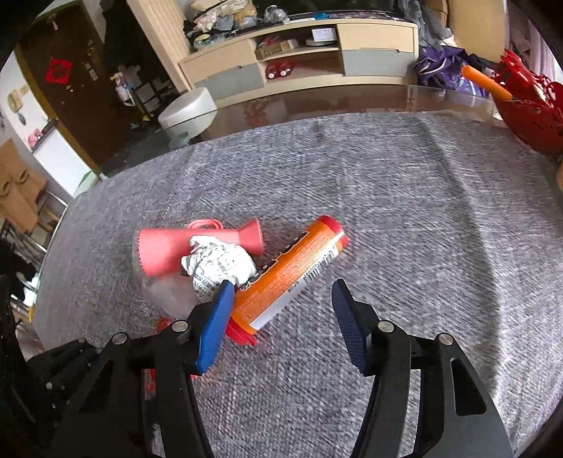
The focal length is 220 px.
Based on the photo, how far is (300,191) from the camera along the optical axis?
0.190m

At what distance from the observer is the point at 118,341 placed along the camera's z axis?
58 millimetres

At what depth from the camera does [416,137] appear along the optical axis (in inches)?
7.55

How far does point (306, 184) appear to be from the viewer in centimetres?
19.2

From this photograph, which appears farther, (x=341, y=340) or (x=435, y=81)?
(x=435, y=81)

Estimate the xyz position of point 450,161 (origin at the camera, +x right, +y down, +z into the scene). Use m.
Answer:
(0.174, -0.072, 0.163)

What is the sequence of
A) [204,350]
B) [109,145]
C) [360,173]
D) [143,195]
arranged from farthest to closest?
[109,145] > [143,195] > [360,173] > [204,350]

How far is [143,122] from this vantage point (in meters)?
1.613

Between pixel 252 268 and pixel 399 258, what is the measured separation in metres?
0.101

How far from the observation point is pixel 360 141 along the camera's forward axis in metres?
0.204

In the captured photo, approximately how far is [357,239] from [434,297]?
7.2 centimetres

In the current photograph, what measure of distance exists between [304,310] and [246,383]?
0.213 ft

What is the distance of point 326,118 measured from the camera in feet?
0.800

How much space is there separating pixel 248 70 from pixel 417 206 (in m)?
1.359

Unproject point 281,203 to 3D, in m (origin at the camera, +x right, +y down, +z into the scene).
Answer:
(0.001, -0.025, 0.188)

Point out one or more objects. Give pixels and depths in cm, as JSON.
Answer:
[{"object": "crumpled white printed paper ball", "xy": [218, 264], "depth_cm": 11.6}, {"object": "pink plastic horn-shaped toy", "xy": [165, 247], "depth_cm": 13.1}]

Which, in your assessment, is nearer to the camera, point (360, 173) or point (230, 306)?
point (230, 306)

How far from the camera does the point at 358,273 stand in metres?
0.139
